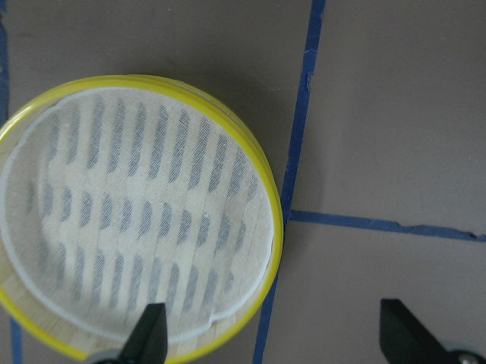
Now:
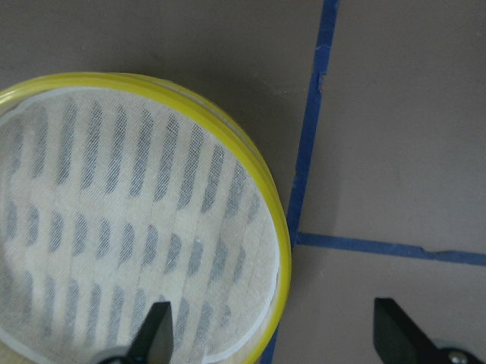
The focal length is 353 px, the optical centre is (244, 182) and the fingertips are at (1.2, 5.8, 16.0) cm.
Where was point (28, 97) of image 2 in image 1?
[65, 96]
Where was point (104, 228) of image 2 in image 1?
[127, 205]
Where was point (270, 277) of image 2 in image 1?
[266, 245]
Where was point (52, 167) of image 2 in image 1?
[84, 154]
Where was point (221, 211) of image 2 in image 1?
[225, 190]
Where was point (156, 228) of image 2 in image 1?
[170, 205]
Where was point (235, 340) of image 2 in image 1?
[237, 300]
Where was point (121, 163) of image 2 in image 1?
[141, 150]
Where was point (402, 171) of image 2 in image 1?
[379, 156]
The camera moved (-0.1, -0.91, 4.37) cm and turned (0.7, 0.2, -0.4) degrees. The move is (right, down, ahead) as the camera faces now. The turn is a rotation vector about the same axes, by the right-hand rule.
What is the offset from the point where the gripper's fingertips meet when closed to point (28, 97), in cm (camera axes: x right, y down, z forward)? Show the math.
In image 1: (65, 96)
Lens distortion: small
With the camera's turn undone = (65, 96) rotated by (-0.7, -0.2, 0.4) degrees = (65, 99)
Shift in x = 65 − 28 = 37 px
Pixels from centre = 65 − 244 = -179 px
Depth = (focal length × move right − pixels from centre × move ahead) / shift = (353 × (-0.1) − (-179) × 4.37) / 37 = (-35.3 − (-782.23)) / 37 = 746.93 / 37 = 20.2 cm
Right of the camera = (x − centre x) × depth / focal length = (28 − 244) × 20.2 / 353 = -12.4 cm
Down from the camera = (y − centre y) × depth / focal length = (97 − 182) × 20.2 / 353 = -4.9 cm
From the fingertips = (right, down, depth) − fingertips = (-12.4, -4.9, 20.2) − (1.2, 5.8, 16.0) = (-13.6, -10.7, 4.2) cm
If I closed now, would that point be between the fingertips? no
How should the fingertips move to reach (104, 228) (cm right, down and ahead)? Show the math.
In image 1: (127, 205)
Lens distortion: small
With the camera's turn undone = (127, 205) rotated by (-0.7, -0.2, 0.4) degrees = (125, 209)
Shift in x = 125 − 104 = 21 px
Pixels from centre = 125 − 244 = -119 px
Depth = (focal length × move right − pixels from centre × move ahead) / shift = (353 × (-0.1) − (-119) × 4.37) / 21 = (-35.3 − (-520.03)) / 21 = 484.73 / 21 = 23.1 cm
Right of the camera = (x − centre x) × depth / focal length = (104 − 244) × 23.1 / 353 = -9.2 cm
Down from the camera = (y − centre y) × depth / focal length = (228 − 182) × 23.1 / 353 = 3.0 cm
From the fingertips = (right, down, depth) − fingertips = (-9.2, 3.0, 23.1) − (1.2, 5.8, 16.0) = (-10.4, -2.8, 7.1) cm
If I closed now, would that point be between the fingertips? no
